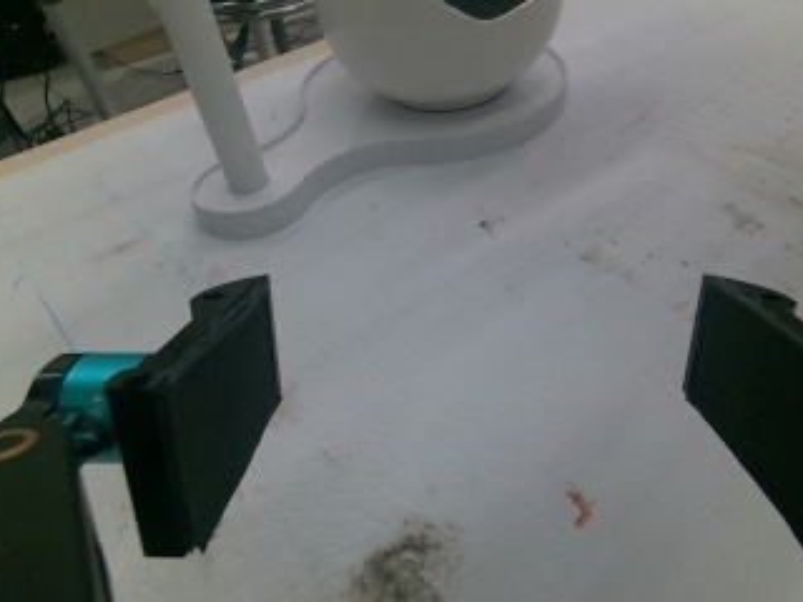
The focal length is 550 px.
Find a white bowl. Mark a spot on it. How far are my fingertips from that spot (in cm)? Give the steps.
Where the fingertips would meet: at (480, 337), depth ≈ 11.4 cm
White bowl: at (435, 56), depth ≈ 27.0 cm
Ahead = object depth - fingertip depth = 27.0 - 11.4 = 15.6 cm
Right of the fingertips ≈ -0.9 cm
Down from the fingertips ≈ -12.9 cm
Straight-line distance = √(ahead² + right² + down²) = √(15.6² + (-0.9)² + (-12.9)²) = 20.3 cm
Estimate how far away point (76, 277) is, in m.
0.253
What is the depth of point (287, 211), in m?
0.268
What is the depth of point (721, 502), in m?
0.158
